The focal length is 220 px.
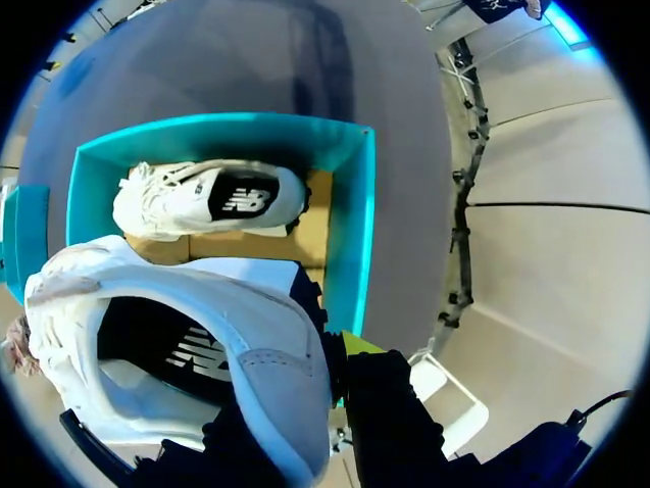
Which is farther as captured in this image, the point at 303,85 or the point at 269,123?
the point at 303,85

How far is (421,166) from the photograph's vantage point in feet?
1.121

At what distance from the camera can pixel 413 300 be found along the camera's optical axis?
0.363 metres

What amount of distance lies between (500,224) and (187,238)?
1295 mm

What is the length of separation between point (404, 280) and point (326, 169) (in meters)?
0.225

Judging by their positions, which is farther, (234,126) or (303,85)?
(303,85)

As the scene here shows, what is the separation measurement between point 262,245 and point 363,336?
228 millimetres

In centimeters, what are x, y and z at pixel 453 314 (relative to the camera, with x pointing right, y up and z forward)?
(91.6, -49.9, 128.0)

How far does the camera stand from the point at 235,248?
29.3 cm

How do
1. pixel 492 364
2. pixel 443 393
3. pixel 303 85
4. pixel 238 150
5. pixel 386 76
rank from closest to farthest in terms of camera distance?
pixel 238 150 → pixel 303 85 → pixel 386 76 → pixel 492 364 → pixel 443 393

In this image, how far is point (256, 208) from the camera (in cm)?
25.0

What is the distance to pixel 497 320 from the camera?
92.7 centimetres

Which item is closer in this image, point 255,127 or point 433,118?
point 255,127

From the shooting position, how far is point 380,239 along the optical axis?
1.110 ft

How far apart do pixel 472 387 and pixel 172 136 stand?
151.9cm

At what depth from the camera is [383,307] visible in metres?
0.351

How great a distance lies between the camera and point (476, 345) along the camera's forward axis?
3.207 feet

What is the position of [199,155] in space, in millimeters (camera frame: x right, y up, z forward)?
(-171, 122, 242)

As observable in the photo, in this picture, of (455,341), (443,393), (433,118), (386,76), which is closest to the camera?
(386,76)

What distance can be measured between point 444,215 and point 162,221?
438 mm

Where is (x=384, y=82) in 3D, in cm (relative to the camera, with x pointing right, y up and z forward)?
(11.2, 30.8, 31.5)

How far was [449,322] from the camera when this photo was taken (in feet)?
4.070

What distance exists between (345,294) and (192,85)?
16.77 inches
